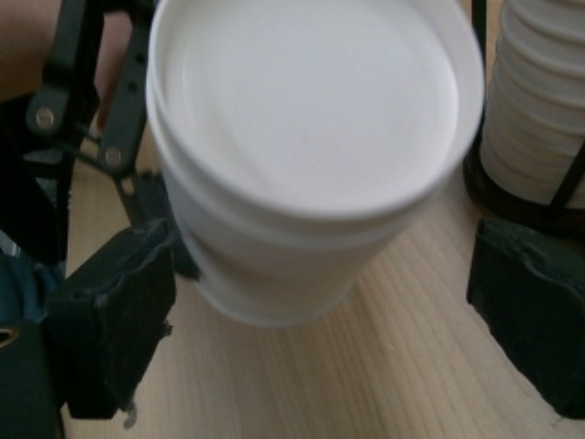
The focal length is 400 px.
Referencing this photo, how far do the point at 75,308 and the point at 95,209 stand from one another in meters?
0.31

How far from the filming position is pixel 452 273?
0.23 meters

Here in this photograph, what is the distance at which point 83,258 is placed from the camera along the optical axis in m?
0.31

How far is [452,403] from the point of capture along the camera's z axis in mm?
191

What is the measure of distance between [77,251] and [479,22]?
31.5 cm

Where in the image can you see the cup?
(306, 138)

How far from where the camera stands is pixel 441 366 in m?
0.20

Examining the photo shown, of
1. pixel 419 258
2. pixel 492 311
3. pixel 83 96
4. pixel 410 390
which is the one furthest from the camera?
pixel 419 258

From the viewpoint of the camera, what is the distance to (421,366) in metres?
0.20

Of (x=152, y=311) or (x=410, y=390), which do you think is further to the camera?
(x=410, y=390)

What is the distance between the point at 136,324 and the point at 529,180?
0.681ft

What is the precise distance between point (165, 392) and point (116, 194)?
18.1cm

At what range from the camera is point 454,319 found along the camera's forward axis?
0.21 m

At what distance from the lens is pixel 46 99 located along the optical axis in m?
0.14

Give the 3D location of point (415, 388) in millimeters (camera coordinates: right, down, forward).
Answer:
(62, 85, 199)

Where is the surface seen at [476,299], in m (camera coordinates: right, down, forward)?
(0.042, 0.018, 0.091)

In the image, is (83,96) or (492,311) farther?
(83,96)

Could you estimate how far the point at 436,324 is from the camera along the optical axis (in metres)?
0.21
